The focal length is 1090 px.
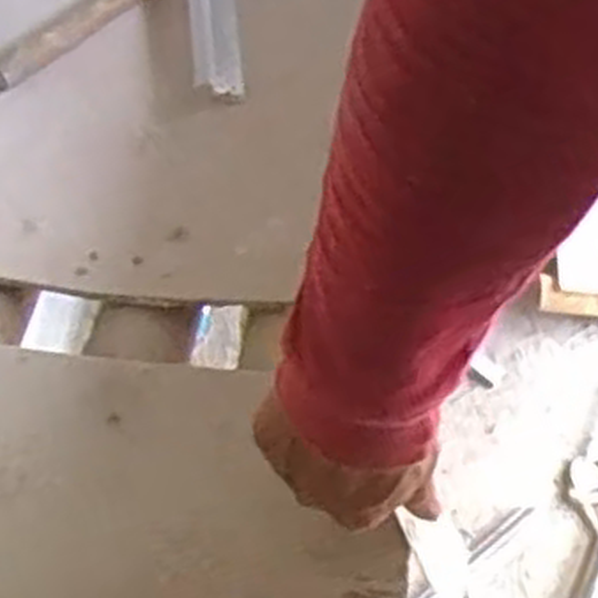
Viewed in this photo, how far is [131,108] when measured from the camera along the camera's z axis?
84.7cm

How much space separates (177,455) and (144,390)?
5.1 centimetres

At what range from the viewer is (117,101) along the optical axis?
2.787 ft

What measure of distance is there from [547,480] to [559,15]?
1952mm

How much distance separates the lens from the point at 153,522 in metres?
0.641

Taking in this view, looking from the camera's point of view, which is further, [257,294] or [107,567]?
[257,294]

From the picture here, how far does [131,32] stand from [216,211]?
0.667 ft

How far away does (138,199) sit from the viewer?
31.33 inches

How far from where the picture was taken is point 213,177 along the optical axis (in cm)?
81.4

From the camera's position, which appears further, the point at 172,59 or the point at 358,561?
the point at 172,59

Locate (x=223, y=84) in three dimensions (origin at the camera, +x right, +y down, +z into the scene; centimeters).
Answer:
(-5.9, -17.0, 85.5)

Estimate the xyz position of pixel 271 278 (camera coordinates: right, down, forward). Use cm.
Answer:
(-1.9, -1.4, 74.3)

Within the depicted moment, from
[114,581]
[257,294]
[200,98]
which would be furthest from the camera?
[200,98]

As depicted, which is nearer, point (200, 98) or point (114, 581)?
point (114, 581)

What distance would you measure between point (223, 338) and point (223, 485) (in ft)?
0.382

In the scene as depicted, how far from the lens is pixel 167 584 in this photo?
24.22 inches

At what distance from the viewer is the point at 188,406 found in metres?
0.685

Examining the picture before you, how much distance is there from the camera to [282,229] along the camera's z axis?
76.7cm

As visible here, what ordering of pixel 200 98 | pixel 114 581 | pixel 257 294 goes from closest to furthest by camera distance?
pixel 114 581
pixel 257 294
pixel 200 98

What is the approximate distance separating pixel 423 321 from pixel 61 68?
51.8 centimetres

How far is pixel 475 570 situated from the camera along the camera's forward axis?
2.066 m

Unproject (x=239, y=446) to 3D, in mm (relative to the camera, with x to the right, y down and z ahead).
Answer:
(-36, 89, 670)

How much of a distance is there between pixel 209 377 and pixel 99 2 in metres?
0.374
